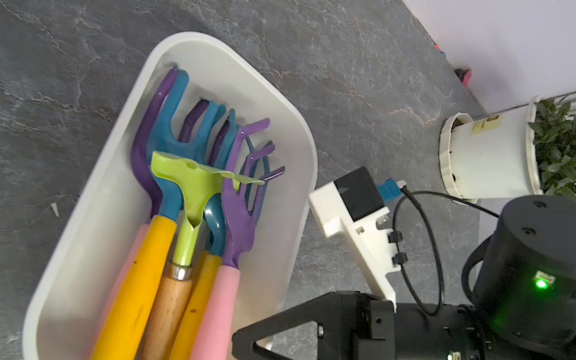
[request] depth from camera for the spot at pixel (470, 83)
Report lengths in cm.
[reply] 79.0 cm
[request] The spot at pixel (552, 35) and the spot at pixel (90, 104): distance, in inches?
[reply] 29.2 in
